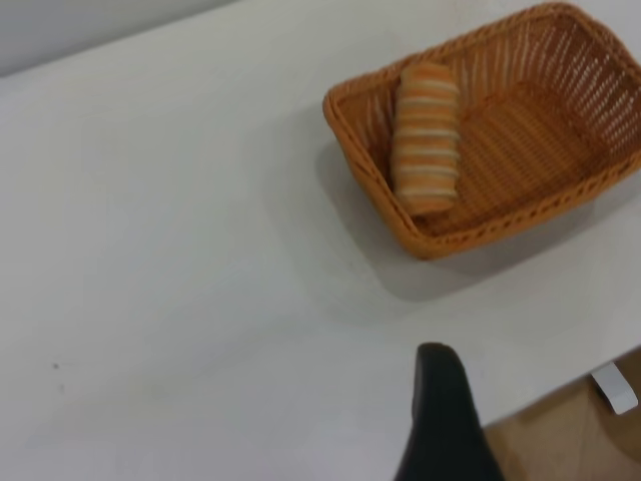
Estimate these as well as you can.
Which object has the greater depth, point (224, 368) or point (43, 116)? Reply in plain English.
Answer: Comparing point (224, 368) with point (43, 116), the object at greater depth is point (43, 116).
How far back from the lens is point (100, 291)? Reply in plain English.
Answer: From where the picture was taken, point (100, 291) is about 560 millimetres away.
Point (520, 245): less than 1100 millimetres from camera? (yes/no)
Answer: yes
Can you tell how far point (317, 293) is from the camera? Reply in plain English.
Answer: The image puts point (317, 293) at a depth of 563 millimetres.
What depth does the camera see point (596, 253) at? Reply in plain English.
Answer: From where the picture was taken, point (596, 253) is about 588 millimetres away.
Depth to point (486, 304), please. Reply in plain English.
Answer: The image puts point (486, 304) at a depth of 560 millimetres.
